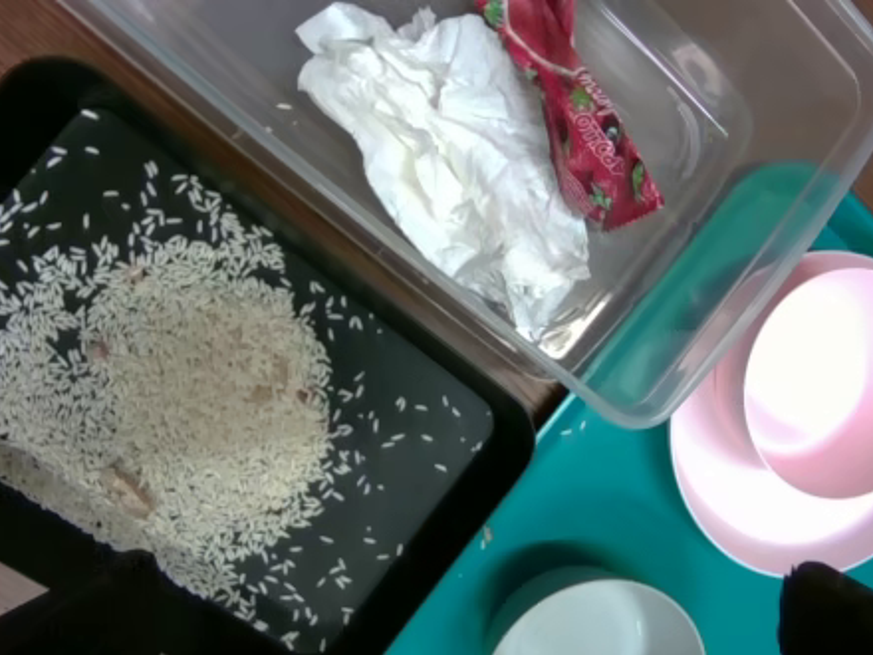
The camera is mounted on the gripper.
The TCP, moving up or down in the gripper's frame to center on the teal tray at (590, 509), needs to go 6.4 in down.
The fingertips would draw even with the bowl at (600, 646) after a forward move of 7.3 in.
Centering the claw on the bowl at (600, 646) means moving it 2.8 in right and 9.2 in down.
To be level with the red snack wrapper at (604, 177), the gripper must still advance 8.8 in.
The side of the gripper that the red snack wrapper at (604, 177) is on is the right.
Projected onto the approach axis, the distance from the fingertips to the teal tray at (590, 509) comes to 8.5 in.
